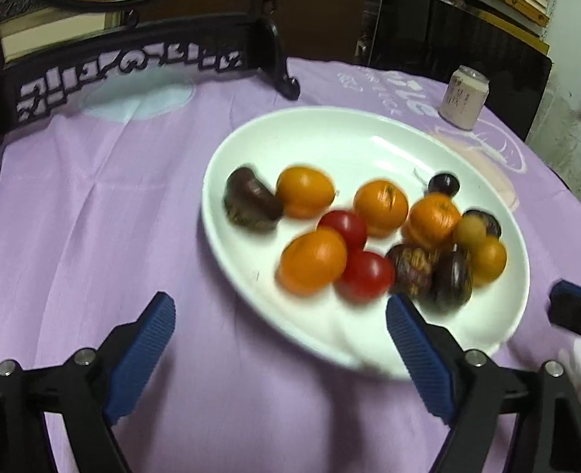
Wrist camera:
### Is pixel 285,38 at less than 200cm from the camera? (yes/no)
yes

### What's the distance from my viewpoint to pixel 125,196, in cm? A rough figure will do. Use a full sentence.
From the viewpoint of this photo, pixel 125,196 is 21cm away.

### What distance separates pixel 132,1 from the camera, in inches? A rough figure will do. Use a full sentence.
From the viewpoint of this photo, pixel 132,1 is 8in away.

